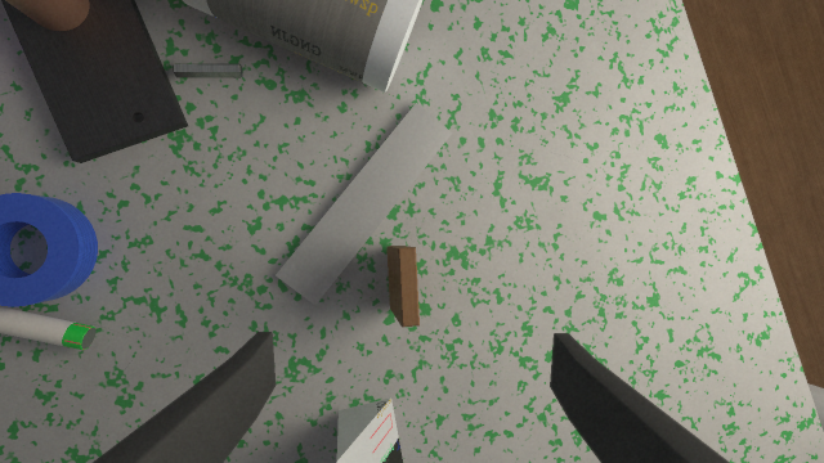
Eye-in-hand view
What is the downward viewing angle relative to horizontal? 81°
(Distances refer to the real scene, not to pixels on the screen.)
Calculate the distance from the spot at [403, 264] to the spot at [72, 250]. 191mm
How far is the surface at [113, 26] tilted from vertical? 90°
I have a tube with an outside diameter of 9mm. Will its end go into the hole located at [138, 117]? nope
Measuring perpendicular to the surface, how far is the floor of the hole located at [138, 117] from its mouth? 3mm
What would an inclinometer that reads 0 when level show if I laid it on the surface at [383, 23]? 24°
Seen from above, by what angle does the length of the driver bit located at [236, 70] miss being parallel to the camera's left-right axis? 3°
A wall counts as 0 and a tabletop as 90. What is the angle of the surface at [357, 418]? 0°
